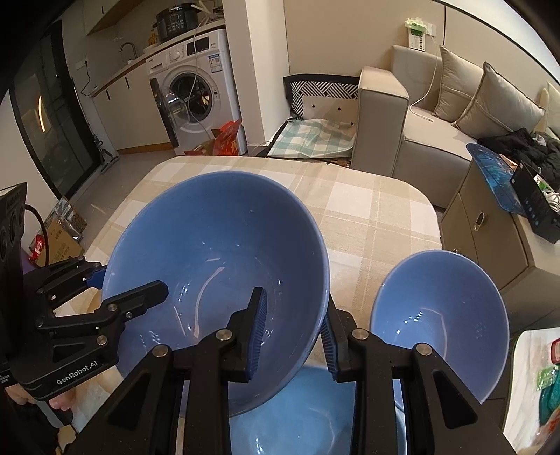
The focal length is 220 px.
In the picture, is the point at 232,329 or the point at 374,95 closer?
the point at 232,329

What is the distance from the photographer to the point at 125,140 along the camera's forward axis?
1517 mm

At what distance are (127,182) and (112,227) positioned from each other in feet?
4.562

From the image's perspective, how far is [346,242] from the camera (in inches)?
11.85

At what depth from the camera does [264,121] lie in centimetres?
108.1

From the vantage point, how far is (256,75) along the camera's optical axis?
32.96 inches

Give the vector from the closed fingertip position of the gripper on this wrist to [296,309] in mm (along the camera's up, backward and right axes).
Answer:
(-9, -10, 3)

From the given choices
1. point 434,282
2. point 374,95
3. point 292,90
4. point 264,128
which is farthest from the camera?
point 292,90

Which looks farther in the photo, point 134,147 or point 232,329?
point 134,147

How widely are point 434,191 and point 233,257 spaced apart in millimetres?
957

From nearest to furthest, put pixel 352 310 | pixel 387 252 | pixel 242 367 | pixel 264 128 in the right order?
1. pixel 242 367
2. pixel 352 310
3. pixel 387 252
4. pixel 264 128

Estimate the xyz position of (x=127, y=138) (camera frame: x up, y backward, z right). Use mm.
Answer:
(1033, -1483, -1632)

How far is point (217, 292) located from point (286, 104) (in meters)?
1.532

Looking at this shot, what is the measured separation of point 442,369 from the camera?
5.2 centimetres

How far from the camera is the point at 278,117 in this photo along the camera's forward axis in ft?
4.064

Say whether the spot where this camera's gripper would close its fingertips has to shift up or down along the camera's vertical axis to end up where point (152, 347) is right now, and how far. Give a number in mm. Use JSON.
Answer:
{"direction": "down", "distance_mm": 48}

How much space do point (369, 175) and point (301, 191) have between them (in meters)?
0.145

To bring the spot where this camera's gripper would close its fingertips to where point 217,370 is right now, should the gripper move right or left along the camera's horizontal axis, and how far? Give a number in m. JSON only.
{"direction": "left", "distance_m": 0.026}

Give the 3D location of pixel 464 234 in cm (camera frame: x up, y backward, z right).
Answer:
(2.3, -49.4, 53.0)

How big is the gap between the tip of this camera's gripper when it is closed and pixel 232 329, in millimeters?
51

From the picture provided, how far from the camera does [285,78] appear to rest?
3.754 feet

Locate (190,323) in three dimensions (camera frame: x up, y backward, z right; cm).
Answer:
(-7.2, -16.6, -8.8)

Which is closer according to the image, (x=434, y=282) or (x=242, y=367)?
(x=242, y=367)

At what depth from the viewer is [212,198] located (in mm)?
167

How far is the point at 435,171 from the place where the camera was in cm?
70.9

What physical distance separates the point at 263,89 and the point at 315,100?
517 mm

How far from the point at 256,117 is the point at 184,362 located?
1.236 metres
